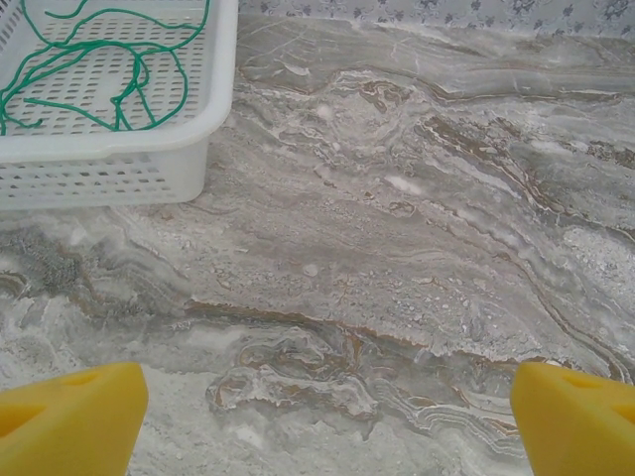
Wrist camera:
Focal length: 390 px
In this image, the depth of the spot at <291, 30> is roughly 0.447 m.
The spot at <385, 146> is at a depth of 0.356 m.
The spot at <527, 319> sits 0.274 m from the camera.
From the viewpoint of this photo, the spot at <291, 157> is 0.343 m away.
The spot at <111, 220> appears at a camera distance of 0.299 m.
